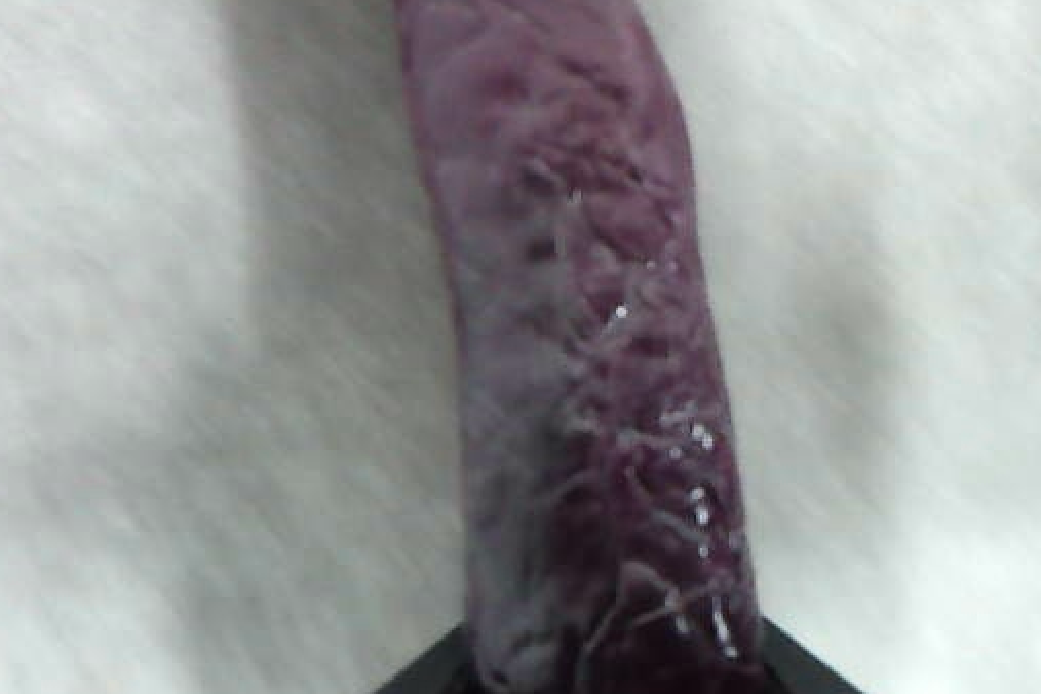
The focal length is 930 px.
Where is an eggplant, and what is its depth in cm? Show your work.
Location: (590, 450)
Endpoints: (462, 458), (731, 428)
Span in pixels = √((731 − 462)² + (458 − 428)²) = 271 px
Real span ≈ 3.1 cm
Depth = focal length × real span ÷ span in pixels = 930 × 3.1 ÷ 271 = 10.6 cm
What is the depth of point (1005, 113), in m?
0.150
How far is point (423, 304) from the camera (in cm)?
14.5
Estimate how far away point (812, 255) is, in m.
0.149
